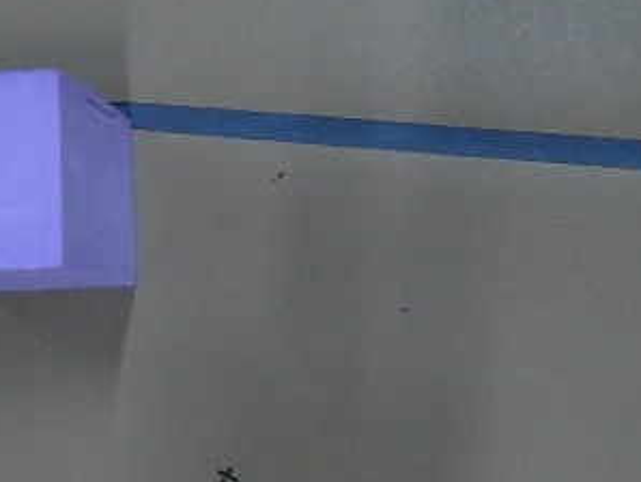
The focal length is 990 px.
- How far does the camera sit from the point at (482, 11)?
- 35.2 cm from the camera.
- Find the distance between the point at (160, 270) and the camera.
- Estimated at 36.0 cm.
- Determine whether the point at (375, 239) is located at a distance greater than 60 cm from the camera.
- No.
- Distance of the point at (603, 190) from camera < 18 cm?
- No.
